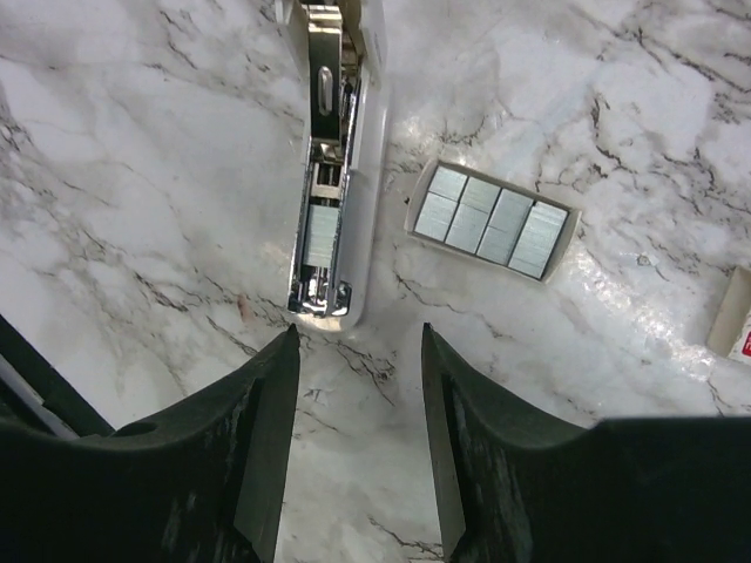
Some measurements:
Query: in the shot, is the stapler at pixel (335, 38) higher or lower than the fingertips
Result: Higher.
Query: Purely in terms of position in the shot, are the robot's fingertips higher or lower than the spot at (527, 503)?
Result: Higher.
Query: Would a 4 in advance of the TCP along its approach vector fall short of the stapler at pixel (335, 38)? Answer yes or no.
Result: No.
